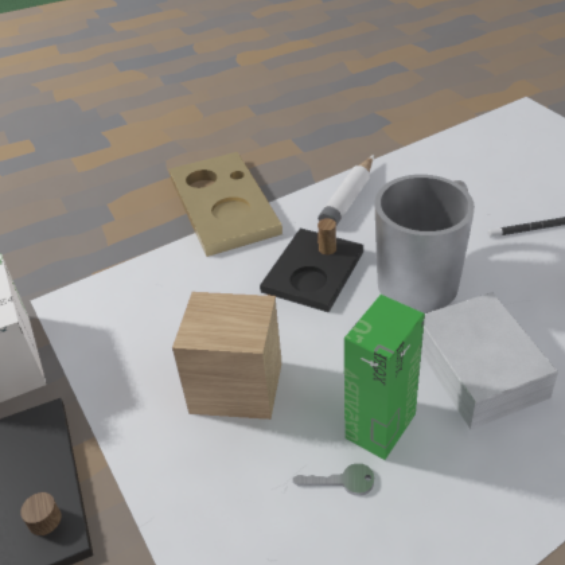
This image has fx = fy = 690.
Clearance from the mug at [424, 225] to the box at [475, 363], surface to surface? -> 0.020 metres
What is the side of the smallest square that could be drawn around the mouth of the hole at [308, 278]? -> 0.029 metres
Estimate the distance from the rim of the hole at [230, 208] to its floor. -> 0.004 metres
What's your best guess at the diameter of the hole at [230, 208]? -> 0.034 metres
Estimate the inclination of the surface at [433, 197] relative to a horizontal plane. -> 88 deg
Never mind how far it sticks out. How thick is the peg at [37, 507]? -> 0.018 metres
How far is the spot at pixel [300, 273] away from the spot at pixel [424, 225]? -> 0.106 metres
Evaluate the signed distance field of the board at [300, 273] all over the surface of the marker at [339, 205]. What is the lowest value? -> 0.015 metres
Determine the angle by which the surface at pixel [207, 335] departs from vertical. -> 90 deg
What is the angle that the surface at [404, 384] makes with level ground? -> 90 deg
